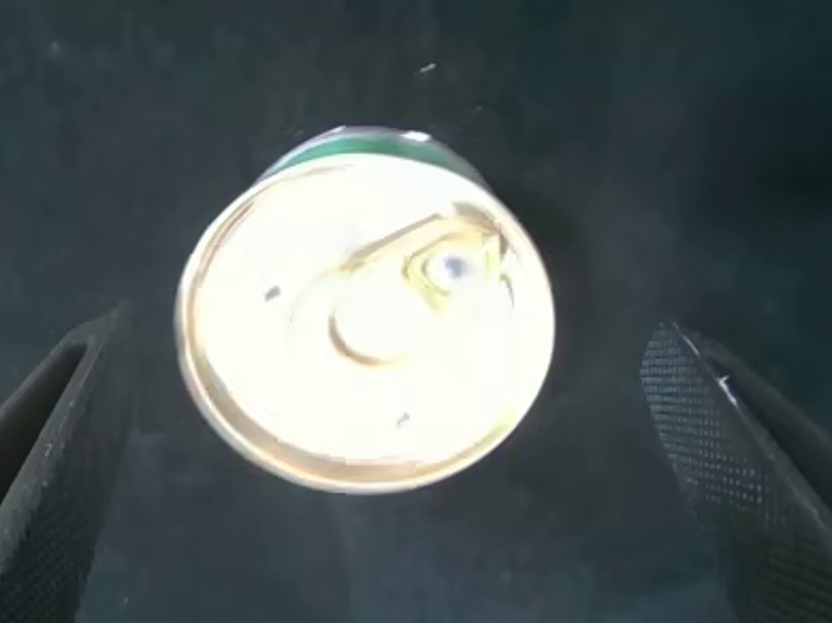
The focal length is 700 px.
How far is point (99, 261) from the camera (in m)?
0.155
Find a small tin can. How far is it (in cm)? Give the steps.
Pixel: (368, 304)
Opposite edges: (247, 192), (486, 453)
Apparent size = √((486 - 247)² + (453 - 192)²) = 354 px
Real size ≈ 6.9 cm
Distance = focal length × real size / apparent size = 700 × 6.9 / 354 = 13.6 cm
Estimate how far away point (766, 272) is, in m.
0.145
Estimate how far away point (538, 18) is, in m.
0.124
